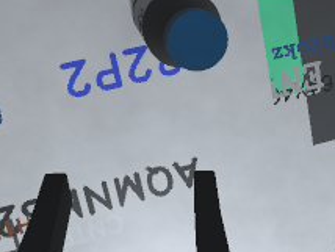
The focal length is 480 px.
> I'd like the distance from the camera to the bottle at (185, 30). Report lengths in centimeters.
22.4 centimeters
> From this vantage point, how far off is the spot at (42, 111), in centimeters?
36.7 centimeters
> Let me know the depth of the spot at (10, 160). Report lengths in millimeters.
376 millimeters
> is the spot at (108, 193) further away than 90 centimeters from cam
nope
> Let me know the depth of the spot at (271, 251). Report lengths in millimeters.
437 millimeters
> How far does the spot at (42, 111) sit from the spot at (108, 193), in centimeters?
8.5 centimeters
